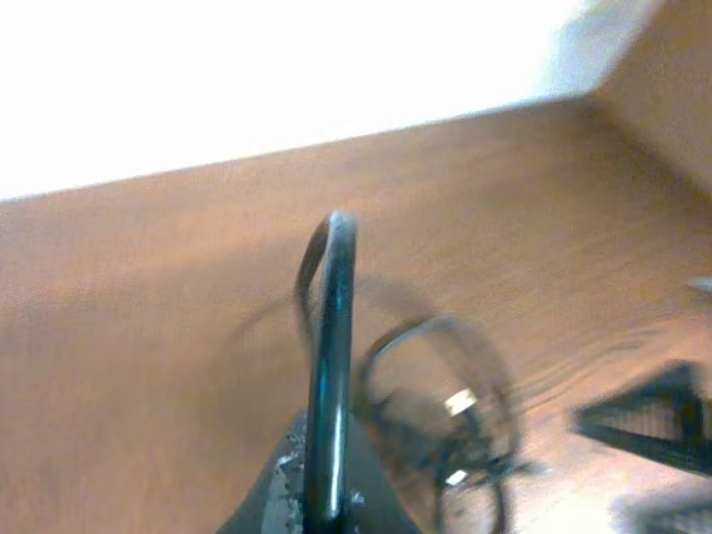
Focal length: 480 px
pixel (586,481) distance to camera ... 43.6 centimeters
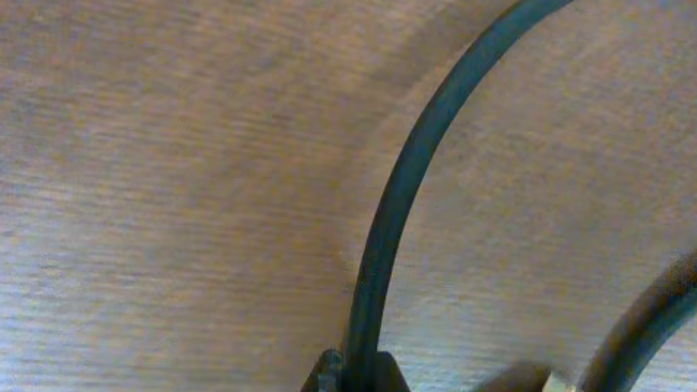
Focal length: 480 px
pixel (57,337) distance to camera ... 9.4 centimeters
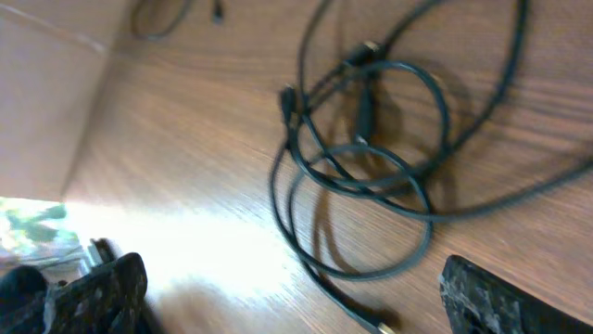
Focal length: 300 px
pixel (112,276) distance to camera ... 7.9 centimeters
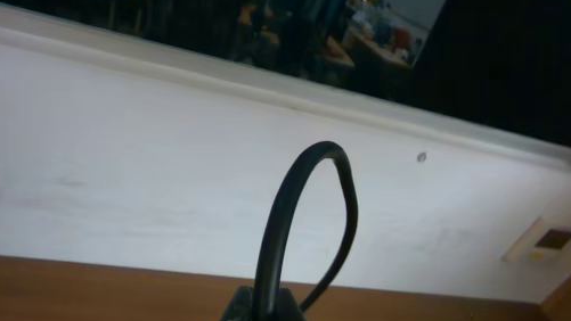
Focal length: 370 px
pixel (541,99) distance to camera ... 68.4 centimeters
